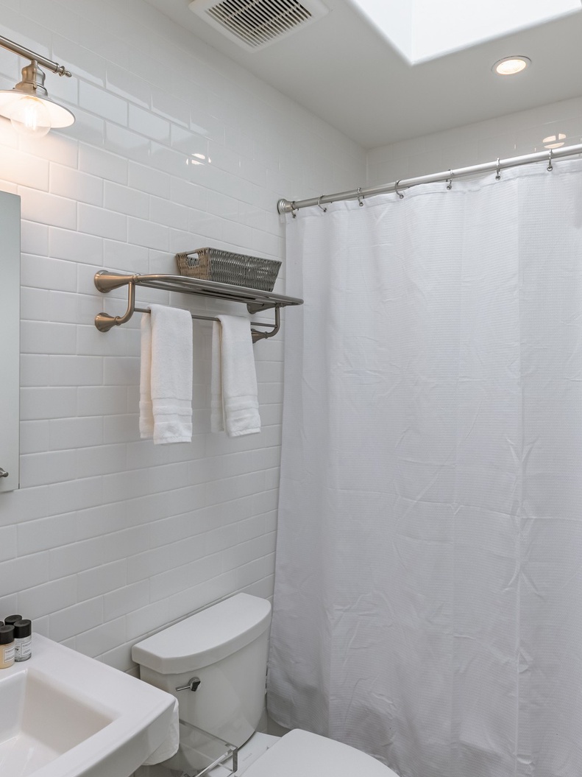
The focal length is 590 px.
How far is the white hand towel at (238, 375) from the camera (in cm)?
184.7
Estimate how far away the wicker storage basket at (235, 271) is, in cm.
177.2
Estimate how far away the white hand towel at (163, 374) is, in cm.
159.2
